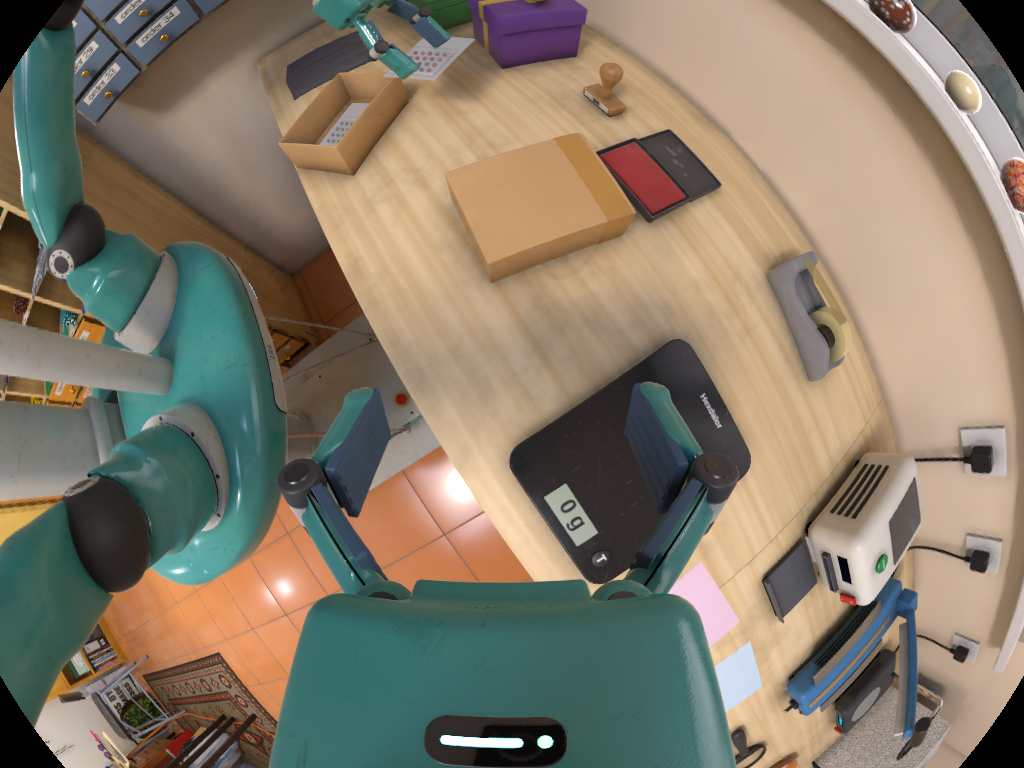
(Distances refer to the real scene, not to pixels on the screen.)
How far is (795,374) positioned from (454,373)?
409 mm

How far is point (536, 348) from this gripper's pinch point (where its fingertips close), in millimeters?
218

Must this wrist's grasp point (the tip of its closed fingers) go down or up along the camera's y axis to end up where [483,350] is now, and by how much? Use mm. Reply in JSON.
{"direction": "up", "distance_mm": 43}

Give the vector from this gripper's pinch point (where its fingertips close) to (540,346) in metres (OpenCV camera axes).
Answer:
(0.030, -0.047, 0.212)

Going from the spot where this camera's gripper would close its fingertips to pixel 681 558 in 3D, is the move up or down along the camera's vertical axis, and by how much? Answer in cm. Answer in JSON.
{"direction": "down", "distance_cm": 3.3}

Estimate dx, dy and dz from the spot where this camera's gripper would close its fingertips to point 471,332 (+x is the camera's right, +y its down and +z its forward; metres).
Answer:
(-0.038, -0.062, 0.214)

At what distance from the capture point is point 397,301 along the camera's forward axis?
1.159 feet

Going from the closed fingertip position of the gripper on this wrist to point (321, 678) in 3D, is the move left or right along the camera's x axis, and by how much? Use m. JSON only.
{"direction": "left", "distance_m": 0.027}

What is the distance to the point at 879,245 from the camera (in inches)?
9.98

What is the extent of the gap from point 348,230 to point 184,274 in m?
0.278

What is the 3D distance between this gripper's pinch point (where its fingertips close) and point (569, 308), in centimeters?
24.0

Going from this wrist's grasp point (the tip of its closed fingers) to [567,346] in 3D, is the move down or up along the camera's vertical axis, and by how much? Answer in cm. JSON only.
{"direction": "up", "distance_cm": 4.7}

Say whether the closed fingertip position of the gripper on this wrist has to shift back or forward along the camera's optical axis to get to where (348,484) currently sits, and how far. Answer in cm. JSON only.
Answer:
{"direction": "back", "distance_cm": 3.6}

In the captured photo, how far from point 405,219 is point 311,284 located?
1.150m

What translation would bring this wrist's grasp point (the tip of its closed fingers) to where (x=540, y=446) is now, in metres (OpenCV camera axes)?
(0.028, 0.047, 0.185)

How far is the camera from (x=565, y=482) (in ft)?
1.041

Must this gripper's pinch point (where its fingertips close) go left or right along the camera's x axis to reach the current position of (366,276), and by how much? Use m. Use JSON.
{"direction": "left", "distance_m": 0.158}

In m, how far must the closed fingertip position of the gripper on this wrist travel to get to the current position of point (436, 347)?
0.229

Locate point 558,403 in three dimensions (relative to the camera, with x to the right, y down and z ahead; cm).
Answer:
(4.5, 1.9, 34.2)

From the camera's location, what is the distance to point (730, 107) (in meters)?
0.338
